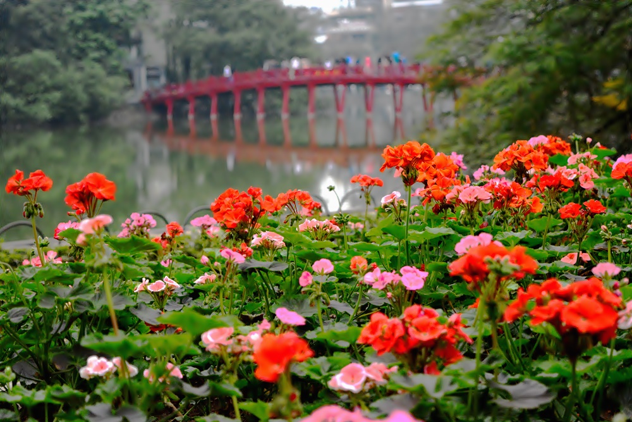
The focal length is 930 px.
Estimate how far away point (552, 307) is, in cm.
102.7
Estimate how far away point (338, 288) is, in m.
1.134
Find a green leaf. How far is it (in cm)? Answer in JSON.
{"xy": [192, 321], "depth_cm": 104.2}
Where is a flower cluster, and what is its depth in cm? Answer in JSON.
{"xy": [570, 311], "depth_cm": 102.5}
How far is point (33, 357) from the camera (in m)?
1.102
